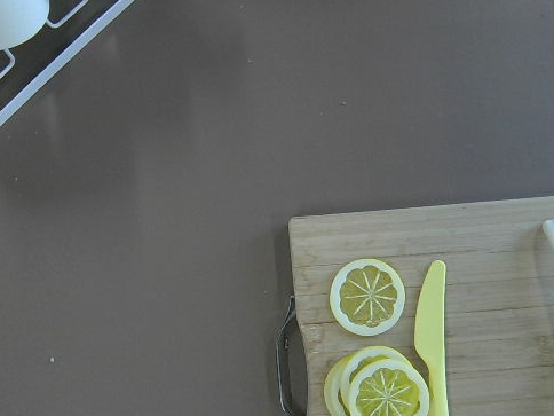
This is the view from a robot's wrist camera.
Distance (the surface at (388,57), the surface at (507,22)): 113 mm
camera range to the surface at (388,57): 472 mm
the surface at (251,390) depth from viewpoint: 418 mm
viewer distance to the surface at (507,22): 480 mm
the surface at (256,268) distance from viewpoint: 436 mm
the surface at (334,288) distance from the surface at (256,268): 66 mm
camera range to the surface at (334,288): 415 mm
